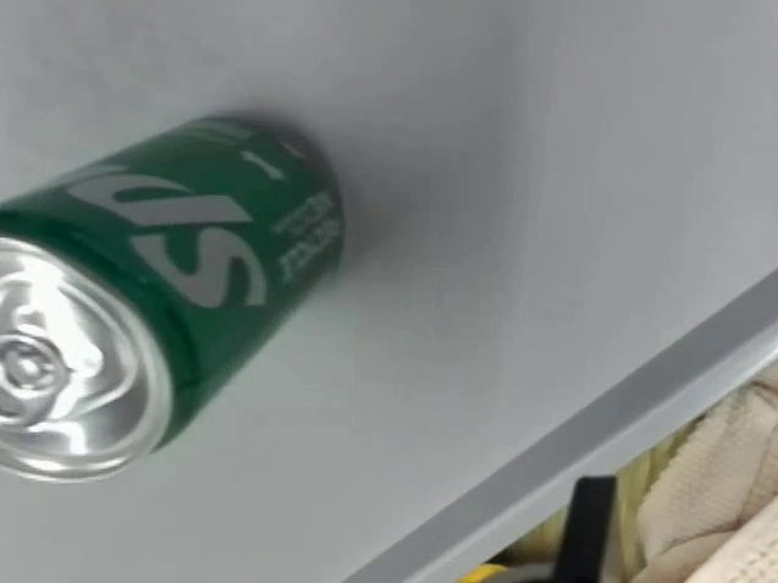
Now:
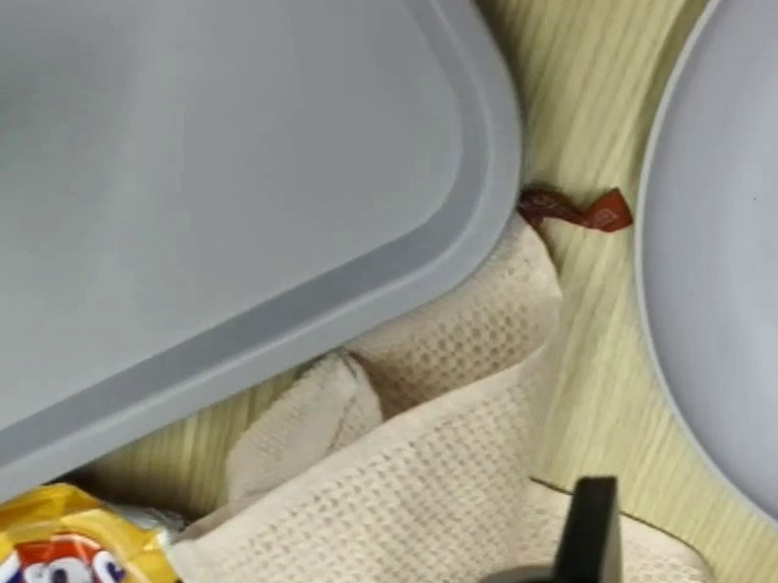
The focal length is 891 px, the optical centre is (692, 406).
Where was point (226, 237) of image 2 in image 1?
[627, 290]
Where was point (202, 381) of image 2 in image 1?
[624, 439]
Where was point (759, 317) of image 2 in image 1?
out of view
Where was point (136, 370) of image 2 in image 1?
[547, 441]
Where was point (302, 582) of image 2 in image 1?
out of view
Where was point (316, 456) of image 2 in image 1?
[742, 493]
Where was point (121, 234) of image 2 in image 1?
[527, 308]
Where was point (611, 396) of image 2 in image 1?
out of view
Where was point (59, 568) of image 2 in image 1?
out of view
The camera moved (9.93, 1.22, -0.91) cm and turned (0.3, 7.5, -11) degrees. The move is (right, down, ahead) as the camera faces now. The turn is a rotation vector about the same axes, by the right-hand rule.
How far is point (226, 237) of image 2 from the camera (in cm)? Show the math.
Match in image 1: (627, 290)
Lens distortion: small
Without the rotation = (627, 290) rotated by (-0.3, -7.5, 11) degrees = (532, 271)
Shift in x = 532 − 226 = 306 px
Pixels from centre = 532 − 692 = -160 px
Depth = (focal length × move right − pixels from centre × move ahead) / shift = (891 × 9.93 − (-160) × (-0.91)) / 306 = (8847.63 − 145.6) / 306 = 8702.03 / 306 = 28.4 cm
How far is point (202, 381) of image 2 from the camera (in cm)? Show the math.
Match in image 1: (624, 439)
Lens distortion: small
Without the rotation = (624, 439) rotated by (-0.3, -7.5, 11) degrees = (500, 419)
Shift in x = 500 − 202 = 298 px
Pixels from centre = 500 − 692 = -192 px
Depth = (focal length × move right − pixels from centre × move ahead) / shift = (891 × 9.93 − (-192) × (-0.91)) / 298 = (8847.63 − 174.72) / 298 = 8672.91 / 298 = 29.1 cm
